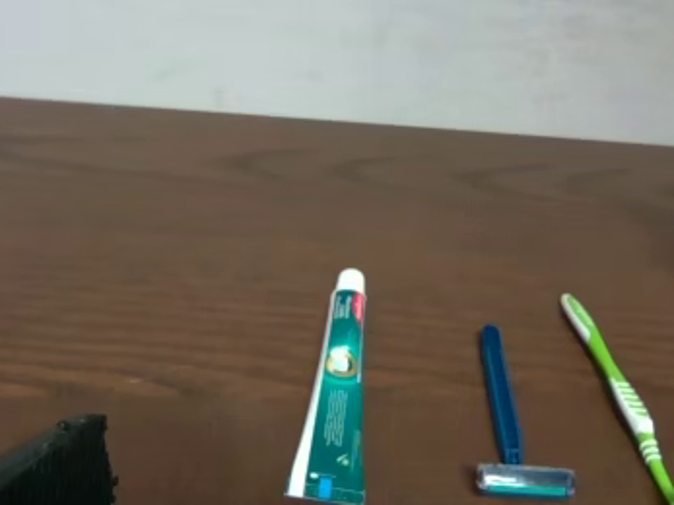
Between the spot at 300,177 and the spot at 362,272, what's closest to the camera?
the spot at 362,272
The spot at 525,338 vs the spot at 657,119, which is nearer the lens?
the spot at 525,338
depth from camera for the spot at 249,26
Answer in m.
0.556 meters
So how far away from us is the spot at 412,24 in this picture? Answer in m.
0.554 meters
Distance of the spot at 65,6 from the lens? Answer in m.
0.546 meters
